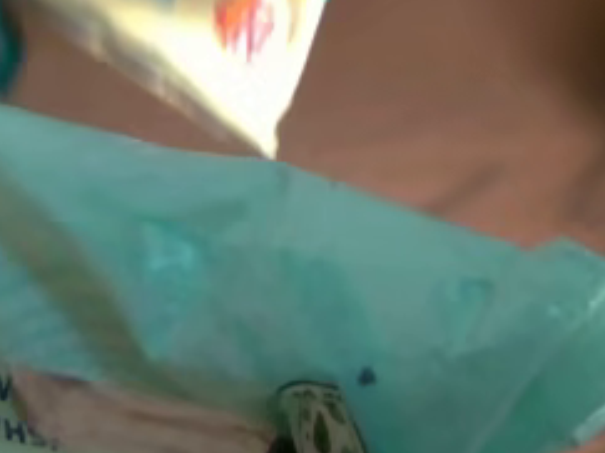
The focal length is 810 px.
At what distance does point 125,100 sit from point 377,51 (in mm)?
124

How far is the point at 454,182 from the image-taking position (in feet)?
1.34

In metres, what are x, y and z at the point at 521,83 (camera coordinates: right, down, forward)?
(0.116, -0.076, 0.419)

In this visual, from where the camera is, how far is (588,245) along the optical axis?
1.419ft

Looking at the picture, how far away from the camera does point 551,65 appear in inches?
16.66

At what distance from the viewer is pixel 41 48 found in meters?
0.35

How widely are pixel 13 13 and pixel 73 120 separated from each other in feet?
0.17

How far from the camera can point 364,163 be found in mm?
396

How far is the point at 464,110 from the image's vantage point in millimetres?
410

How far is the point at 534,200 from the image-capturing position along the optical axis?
423 mm

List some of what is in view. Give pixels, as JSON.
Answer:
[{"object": "wipes pack", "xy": [195, 304]}]

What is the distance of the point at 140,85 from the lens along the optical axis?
36.5 cm

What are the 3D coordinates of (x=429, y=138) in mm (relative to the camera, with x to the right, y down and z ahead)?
(64, -45, 405)

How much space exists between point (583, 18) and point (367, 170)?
15.2 centimetres
